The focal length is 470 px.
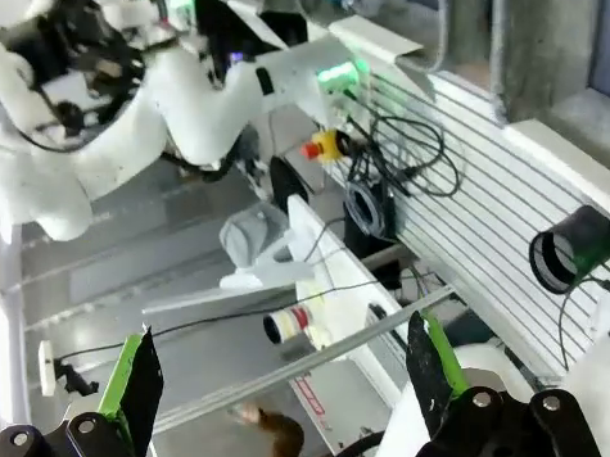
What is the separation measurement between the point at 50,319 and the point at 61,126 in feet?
11.477

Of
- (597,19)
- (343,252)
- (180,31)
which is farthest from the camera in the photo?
(180,31)

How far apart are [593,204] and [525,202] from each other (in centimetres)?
12.7

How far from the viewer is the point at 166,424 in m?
0.706

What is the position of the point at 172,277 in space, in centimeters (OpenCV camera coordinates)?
(-104.7, 39.5, 361.2)

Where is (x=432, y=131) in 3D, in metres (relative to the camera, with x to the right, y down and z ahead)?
(0.228, -0.171, 0.803)

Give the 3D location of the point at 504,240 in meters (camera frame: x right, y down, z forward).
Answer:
(0.329, 0.020, 0.727)

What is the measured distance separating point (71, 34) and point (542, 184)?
0.620m

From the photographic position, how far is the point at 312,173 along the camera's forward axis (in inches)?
98.08

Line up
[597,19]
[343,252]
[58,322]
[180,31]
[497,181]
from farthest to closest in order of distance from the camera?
[58,322] > [180,31] > [343,252] > [497,181] > [597,19]

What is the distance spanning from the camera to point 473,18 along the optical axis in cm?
37.1

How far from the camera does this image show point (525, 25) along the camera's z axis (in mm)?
311

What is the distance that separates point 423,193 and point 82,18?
696 millimetres

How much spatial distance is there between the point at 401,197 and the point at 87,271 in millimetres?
3383

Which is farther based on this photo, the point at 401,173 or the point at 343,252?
the point at 343,252

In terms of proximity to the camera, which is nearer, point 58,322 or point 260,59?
point 260,59

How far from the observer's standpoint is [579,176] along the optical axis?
28.0 cm

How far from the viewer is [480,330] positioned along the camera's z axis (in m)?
0.870

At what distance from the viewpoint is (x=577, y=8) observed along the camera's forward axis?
300mm

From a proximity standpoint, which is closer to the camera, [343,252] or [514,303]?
[514,303]

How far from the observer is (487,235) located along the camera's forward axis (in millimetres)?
763

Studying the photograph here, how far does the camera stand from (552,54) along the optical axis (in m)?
0.334

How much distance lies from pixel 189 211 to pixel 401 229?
3.443 m
